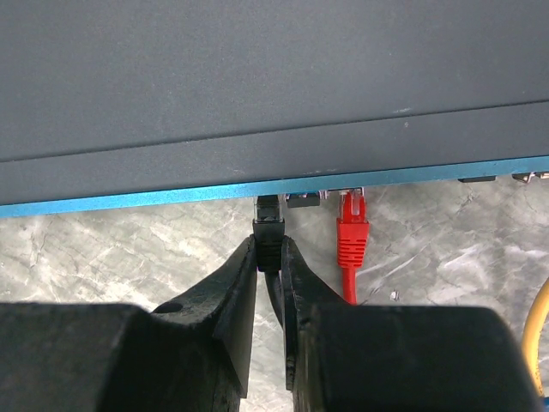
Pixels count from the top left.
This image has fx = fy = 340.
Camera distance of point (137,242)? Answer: 17.0 centimetres
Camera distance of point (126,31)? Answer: 10.1 centimetres
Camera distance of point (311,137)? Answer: 10.5 centimetres
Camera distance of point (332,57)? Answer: 9.8 centimetres
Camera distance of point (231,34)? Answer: 9.8 centimetres
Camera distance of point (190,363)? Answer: 5.4 centimetres
